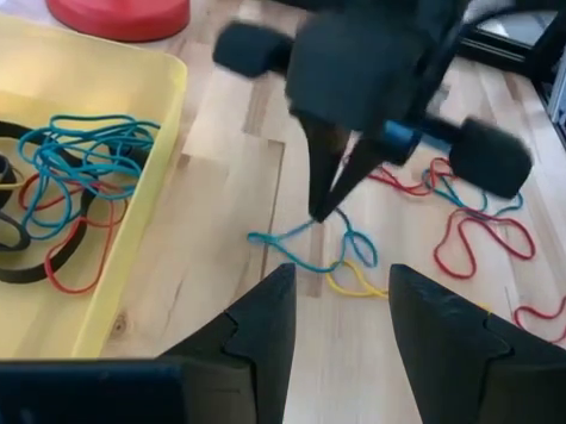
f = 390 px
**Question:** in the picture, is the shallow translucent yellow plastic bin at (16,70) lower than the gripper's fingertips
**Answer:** No.

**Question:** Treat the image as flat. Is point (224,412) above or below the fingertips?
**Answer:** Point (224,412) appears below the fingertips in the image.

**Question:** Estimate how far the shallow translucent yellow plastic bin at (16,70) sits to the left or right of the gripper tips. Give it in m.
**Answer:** 0.252 metres to the left, approximately.

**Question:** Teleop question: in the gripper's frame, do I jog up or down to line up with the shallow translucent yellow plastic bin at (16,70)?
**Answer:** Go up.

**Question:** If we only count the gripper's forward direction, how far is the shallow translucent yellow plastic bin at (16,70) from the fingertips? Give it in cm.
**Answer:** Approx. 23.7 centimetres.

